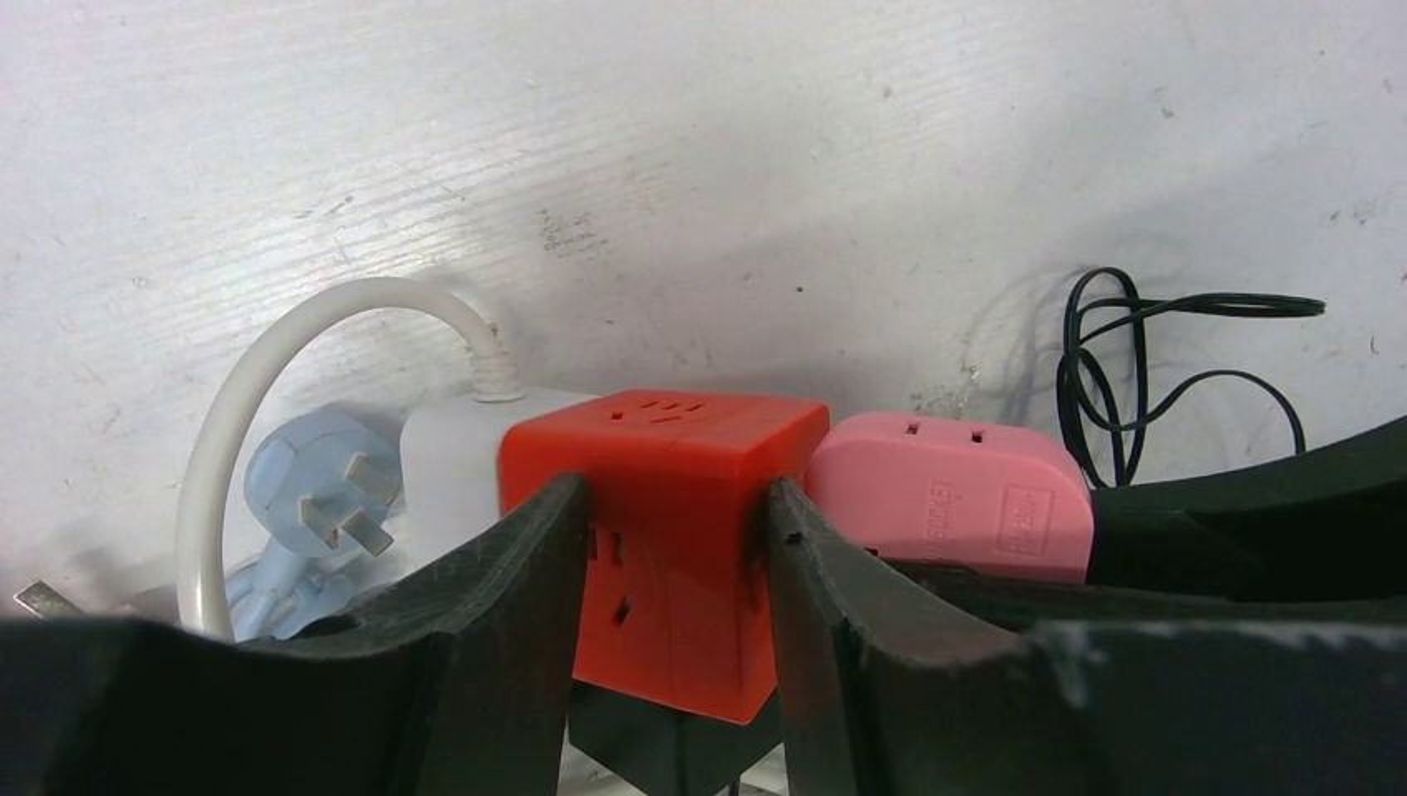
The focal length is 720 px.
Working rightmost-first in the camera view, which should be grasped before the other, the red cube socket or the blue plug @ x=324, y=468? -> The red cube socket
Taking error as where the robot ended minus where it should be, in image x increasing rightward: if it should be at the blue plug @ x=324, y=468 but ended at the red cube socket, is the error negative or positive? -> Positive
